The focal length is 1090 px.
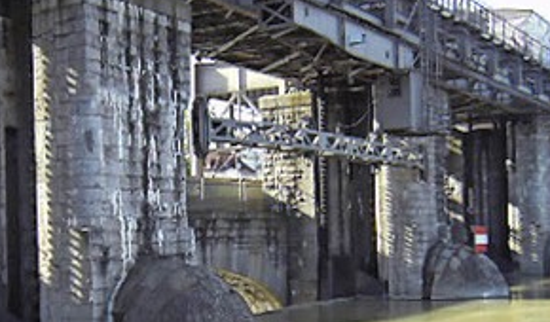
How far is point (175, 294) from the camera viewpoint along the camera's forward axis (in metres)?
18.7

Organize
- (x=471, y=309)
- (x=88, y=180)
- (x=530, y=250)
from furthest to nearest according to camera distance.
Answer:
(x=530, y=250)
(x=471, y=309)
(x=88, y=180)

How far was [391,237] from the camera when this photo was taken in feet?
113

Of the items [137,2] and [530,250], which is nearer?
[137,2]

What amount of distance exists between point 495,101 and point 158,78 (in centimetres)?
2493

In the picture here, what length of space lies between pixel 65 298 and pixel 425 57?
57.7 ft

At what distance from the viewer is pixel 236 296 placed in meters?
20.0

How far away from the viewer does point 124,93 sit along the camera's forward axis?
19555 millimetres

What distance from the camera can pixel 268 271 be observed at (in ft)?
105

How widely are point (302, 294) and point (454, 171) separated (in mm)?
18559

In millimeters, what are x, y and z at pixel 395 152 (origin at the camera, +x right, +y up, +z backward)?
(3544, 262, -32967)

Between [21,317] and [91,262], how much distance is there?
2.26 m

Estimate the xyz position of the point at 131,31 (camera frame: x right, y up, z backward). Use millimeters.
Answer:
(-2642, 2408, -19943)

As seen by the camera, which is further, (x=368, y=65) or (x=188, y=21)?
(x=368, y=65)

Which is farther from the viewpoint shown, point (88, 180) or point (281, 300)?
point (281, 300)

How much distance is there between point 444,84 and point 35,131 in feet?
63.0

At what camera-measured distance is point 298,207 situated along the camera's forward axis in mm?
33459

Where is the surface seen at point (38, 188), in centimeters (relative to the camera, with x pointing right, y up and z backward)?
(-421, -50, -1913)

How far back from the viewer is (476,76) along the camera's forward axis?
124 feet

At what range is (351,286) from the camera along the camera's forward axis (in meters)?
34.5

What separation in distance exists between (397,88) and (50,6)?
1558 cm

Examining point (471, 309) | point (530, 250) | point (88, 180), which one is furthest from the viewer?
point (530, 250)

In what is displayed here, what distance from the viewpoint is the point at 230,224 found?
3003 centimetres
